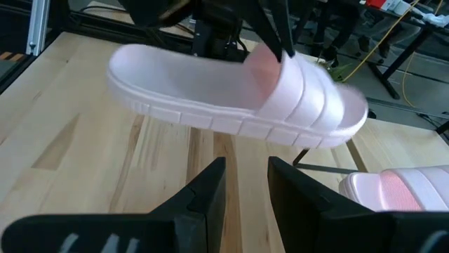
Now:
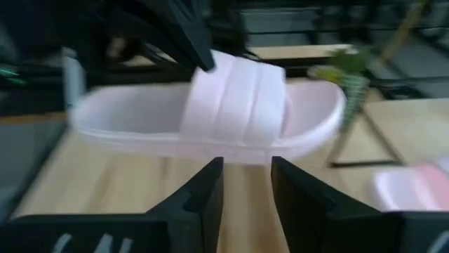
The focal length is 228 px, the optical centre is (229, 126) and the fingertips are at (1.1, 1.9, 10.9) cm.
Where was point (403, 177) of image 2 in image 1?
[368, 180]
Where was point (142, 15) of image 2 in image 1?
out of view
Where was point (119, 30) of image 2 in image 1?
out of view
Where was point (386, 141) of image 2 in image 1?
[353, 150]
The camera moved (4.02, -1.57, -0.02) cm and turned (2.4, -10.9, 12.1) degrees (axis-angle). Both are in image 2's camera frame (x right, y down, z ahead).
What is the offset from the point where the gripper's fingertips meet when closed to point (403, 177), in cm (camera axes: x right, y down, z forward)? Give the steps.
Same point in image 1: (368, 180)
Lens distortion: small
With the camera's turn undone = (368, 180) rotated by (-2.4, 10.9, -12.1) degrees = (449, 159)
Shift in x = 449 - 403 = 46 px
Pixels from centre = 449 - 229 = 220 px
Depth = (focal length · move right - pixels from centre · move ahead) / shift = (228 · 4.02 - 220 · (-0.02)) / 46 = (916.56 - (-4.4)) / 46 = 920.96 / 46 = 20.0 cm
Right of the camera = (x - centre x) · depth / focal length = (403 - 229) · 20.0 / 228 = 15.3 cm
Down from the camera = (y - centre y) · depth / focal length = (177 - 126) · 20.0 / 228 = 4.5 cm
From the fingertips = (right, down, depth) - fingertips = (15.3, 4.5, 20.0) - (1.1, 1.9, 10.9) = (14.2, 2.6, 9.1) cm
Would the fingertips close on that exact spot? no
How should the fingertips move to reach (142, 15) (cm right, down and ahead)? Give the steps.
Same point in image 1: out of view, so can't triangulate
Depth by eye ≈ 15.5 cm
Right of the camera = (x - centre x) · depth / focal length = (142 - 229) · 15.5 / 228 = -5.9 cm
Down from the camera = (y - centre y) · depth / focal length = (15 - 126) · 15.5 / 228 = -7.5 cm
From the fingertips = (right, down, depth) - fingertips = (-5.9, -7.5, 15.5) - (1.1, 1.9, 10.9) = (-7.0, -9.4, 4.6) cm
Would the fingertips close on that exact spot? no
